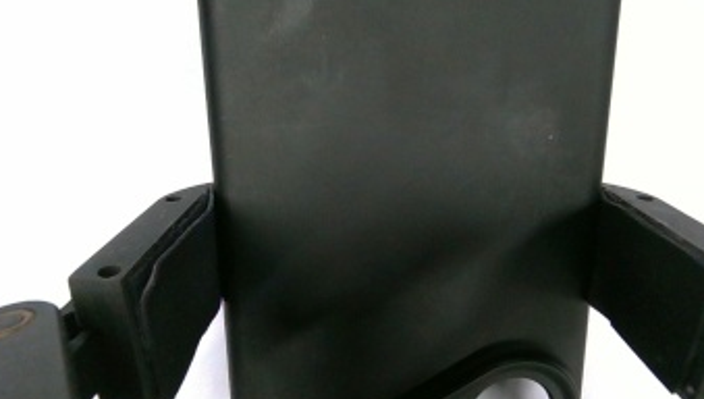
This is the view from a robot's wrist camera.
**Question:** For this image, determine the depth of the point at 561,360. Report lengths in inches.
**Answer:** It's roughly 3.6 in from the lens.

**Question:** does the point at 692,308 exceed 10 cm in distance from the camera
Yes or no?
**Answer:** No.

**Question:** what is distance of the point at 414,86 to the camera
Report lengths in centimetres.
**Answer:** The camera is 7.9 cm from the point at 414,86.

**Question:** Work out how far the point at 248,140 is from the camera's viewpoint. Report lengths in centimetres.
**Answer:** 8.2 cm.

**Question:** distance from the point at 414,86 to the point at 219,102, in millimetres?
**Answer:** Estimated: 34 mm.

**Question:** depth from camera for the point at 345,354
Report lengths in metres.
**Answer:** I'd estimate 0.089 m.

